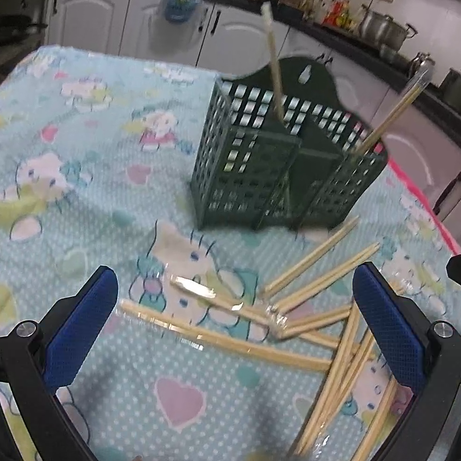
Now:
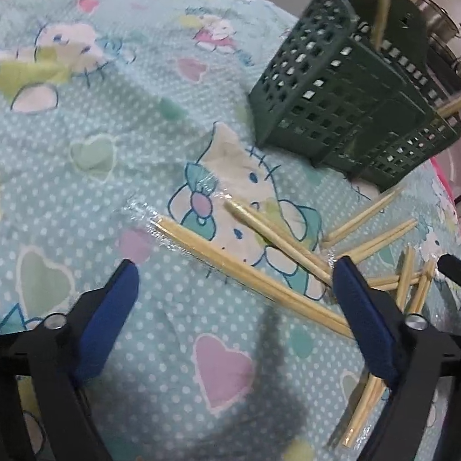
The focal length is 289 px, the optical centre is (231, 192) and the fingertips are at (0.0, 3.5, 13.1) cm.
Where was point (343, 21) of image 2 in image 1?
[226, 117]
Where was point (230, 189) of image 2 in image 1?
[174, 270]
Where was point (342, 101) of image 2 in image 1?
[252, 175]
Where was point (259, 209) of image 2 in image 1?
[200, 281]
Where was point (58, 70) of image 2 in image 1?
[36, 202]
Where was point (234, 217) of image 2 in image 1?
[179, 291]
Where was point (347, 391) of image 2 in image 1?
[302, 411]
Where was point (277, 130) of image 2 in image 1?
[209, 213]
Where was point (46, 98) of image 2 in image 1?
[33, 227]
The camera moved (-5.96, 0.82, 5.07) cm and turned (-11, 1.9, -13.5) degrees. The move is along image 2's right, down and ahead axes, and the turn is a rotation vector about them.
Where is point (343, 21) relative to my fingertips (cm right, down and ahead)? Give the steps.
In image 1: (226, 117)
Lens distortion: too large to triangulate
Depth ≈ 14.3 cm
Right of the camera ≈ 6.8 cm
Down from the camera ≈ -10.3 cm
From the fingertips = (right, down, depth) - fingertips = (6.8, -10.3, 14.3) - (0.0, 3.5, 13.1) = (6.8, -13.8, 1.2) cm
Would closing now pinch that exact spot? no
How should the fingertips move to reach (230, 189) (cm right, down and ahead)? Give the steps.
In image 1: (174, 270)
Lens distortion: small
Corrected for the turn = (174, 270) rotated by (11, -1.9, 13.5) degrees = (156, 198)
Parallax in x = 156 - 230 = -74 px
Pixels from centre = 156 - 231 = -75 px
Depth = (focal length · move right - pixels from centre · move ahead) / parallax = (289 · (-5.96) - (-75) · 5.07) / (-74) = (-1722.44 - (-380.25)) / (-74) = -1342.19 / (-74) = 18.1 cm
Right of the camera = (x - centre x) · depth / focal length = (230 - 231) · 18.1 / 289 = -0.1 cm
Down from the camera = (y - centre y) · depth / focal length = (189 - 192) · 18.1 / 289 = -0.2 cm
From the fingertips = (right, down, depth) - fingertips = (-0.1, -0.2, 18.1) - (0.0, 3.5, 13.1) = (-0.1, -3.7, 5.0) cm
Would closing now pinch that exact spot? no
